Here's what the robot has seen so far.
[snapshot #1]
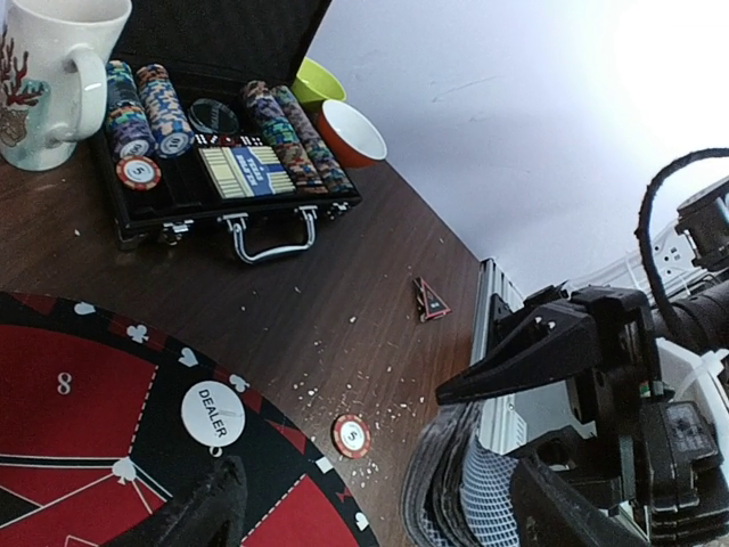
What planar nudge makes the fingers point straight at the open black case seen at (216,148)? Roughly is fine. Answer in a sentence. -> Go 6 in left and 3 in up.
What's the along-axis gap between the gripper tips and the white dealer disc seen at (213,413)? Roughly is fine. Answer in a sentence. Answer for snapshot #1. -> The white dealer disc seen at (213,413) is 5 in ahead.
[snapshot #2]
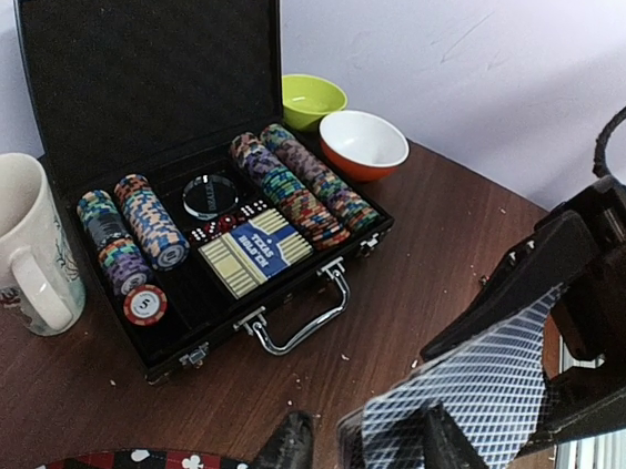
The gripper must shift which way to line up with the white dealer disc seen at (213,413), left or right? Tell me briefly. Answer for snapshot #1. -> Left, judging by the image.
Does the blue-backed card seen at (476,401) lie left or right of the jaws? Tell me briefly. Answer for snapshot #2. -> Right, judging by the image.
